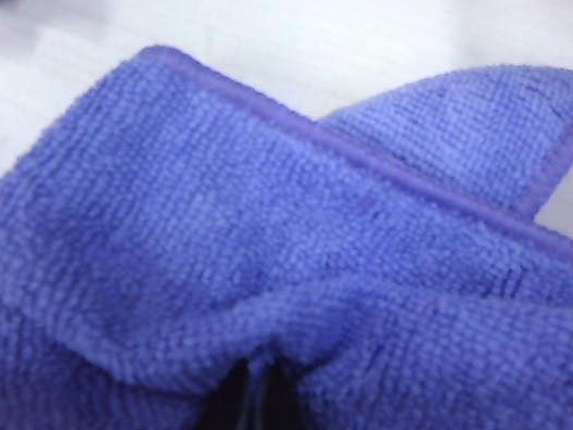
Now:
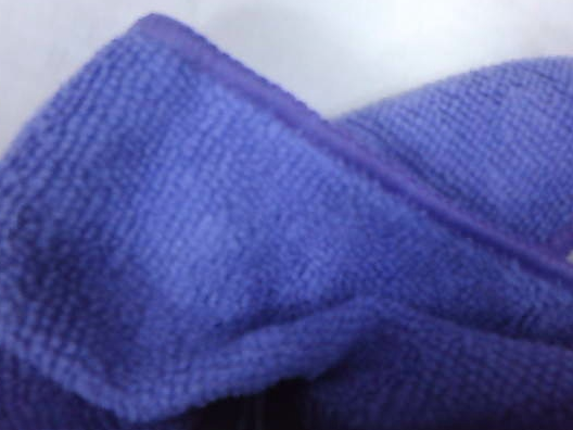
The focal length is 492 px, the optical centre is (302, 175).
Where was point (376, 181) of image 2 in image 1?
moved
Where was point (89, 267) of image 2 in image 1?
moved
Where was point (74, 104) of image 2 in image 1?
moved
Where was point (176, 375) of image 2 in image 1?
moved
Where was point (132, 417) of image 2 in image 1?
moved
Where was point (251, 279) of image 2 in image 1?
moved
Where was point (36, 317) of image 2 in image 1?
moved
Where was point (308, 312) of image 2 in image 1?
moved
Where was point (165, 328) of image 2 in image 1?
moved
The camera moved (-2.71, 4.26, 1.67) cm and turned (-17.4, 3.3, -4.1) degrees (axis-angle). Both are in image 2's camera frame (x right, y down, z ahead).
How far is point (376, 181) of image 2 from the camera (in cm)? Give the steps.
Match in image 1: it moved, so can't triangulate
Estimated depth ≈ 10.2 cm
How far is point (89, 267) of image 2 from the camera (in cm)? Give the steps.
Match in image 1: it moved, so can't triangulate
Estimated depth ≈ 8.8 cm
